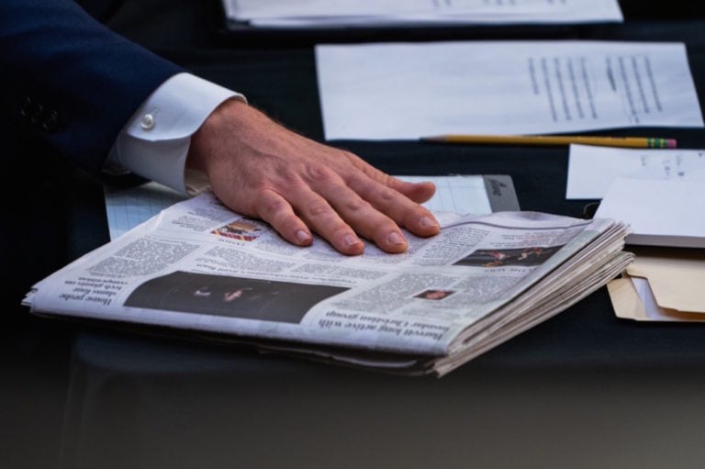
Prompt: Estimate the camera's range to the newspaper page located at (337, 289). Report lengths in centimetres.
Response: about 88.9 centimetres

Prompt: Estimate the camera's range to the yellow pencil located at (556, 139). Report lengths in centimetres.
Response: about 113.0 centimetres

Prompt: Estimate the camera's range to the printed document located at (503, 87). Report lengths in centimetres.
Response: about 120.1 centimetres

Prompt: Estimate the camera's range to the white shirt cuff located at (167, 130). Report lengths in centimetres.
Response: about 104.0 centimetres

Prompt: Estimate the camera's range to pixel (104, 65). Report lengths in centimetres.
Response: about 105.6 centimetres

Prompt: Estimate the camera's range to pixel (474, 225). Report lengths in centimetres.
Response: about 96.9 centimetres

